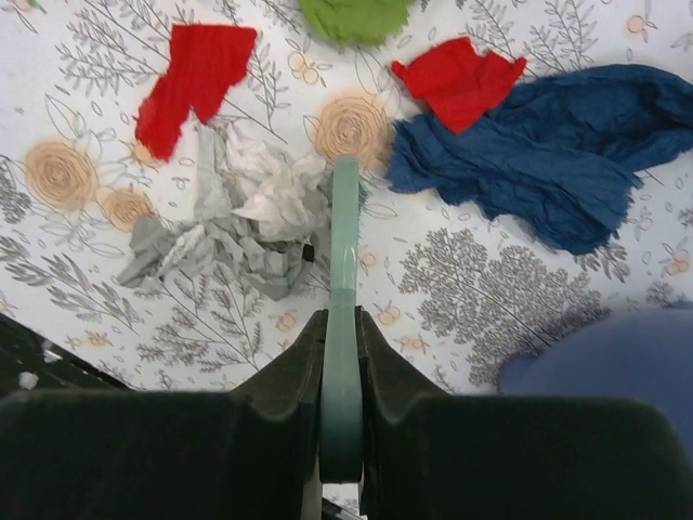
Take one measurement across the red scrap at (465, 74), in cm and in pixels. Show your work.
True size ≈ 4.4 cm
Opposite edges: (442, 43), (492, 108)
Size in pixels = √((492 - 442)² + (108 - 43)²) = 82 px
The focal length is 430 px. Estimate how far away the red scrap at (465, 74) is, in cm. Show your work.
Depth = focal length × true size / size in pixels = 430 × 4.4 / 82 = 23.1 cm
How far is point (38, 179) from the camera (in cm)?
24.7
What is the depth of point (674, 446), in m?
0.03
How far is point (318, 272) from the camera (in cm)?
27.2
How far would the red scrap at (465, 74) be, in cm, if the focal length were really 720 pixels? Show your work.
Depth = focal length × true size / size in pixels = 720 × 4.4 / 82 = 38.6 cm
